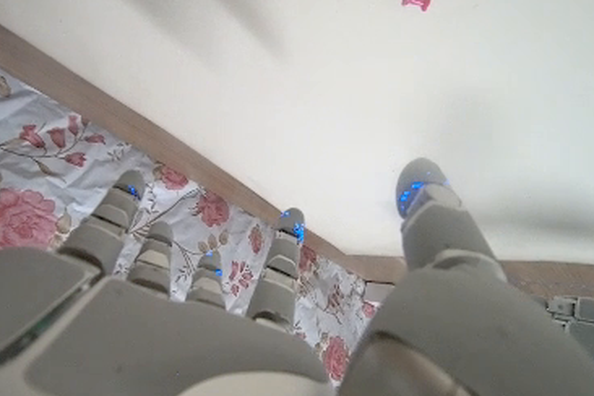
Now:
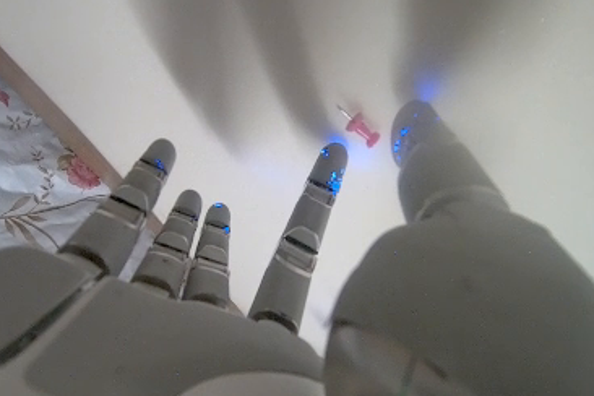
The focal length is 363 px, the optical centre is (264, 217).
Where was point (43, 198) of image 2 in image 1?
[152, 208]
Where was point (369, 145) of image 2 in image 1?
[423, 8]
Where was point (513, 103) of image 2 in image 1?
out of view
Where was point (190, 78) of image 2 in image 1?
[263, 32]
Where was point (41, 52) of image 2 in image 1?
[135, 76]
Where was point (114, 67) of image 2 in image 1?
[197, 56]
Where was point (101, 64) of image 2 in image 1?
[186, 59]
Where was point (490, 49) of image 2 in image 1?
out of view
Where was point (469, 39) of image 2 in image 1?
out of view
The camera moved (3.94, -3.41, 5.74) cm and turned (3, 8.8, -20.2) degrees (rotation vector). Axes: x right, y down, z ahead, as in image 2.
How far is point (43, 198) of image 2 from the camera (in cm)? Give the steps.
Match in image 1: (152, 208)
Lens distortion: small
Without the rotation = (152, 208) rotated by (-3, -8.8, 20.2) degrees = (96, 176)
Shift in x = 96 - 43 = 53 px
Pixels from centre = 96 - 264 = -168 px
Depth = (focal length * move right - pixels from centre * move ahead) / shift = (363 * 3.94 - (-168) * 5.74) / 53 = (1430.22 - (-964.32)) / 53 = 2394.54 / 53 = 45.2 cm
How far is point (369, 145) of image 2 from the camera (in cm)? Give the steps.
Match in image 1: (423, 8)
Lens distortion: small, but non-square pixels can throw off triangulation
Depth by eye ≈ 16.1 cm
